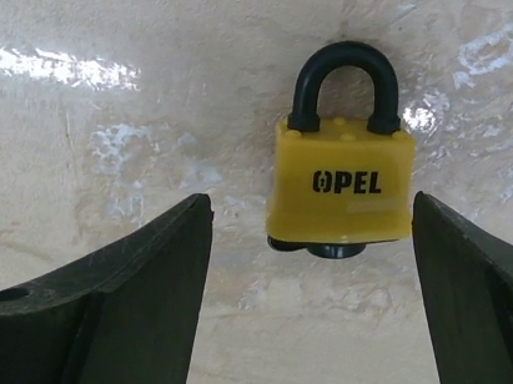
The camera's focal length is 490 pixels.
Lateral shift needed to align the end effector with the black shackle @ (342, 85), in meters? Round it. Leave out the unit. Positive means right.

0.01

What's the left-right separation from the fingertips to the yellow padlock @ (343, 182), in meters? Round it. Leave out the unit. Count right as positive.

0.01

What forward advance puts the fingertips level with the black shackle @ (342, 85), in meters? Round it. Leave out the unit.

0.04

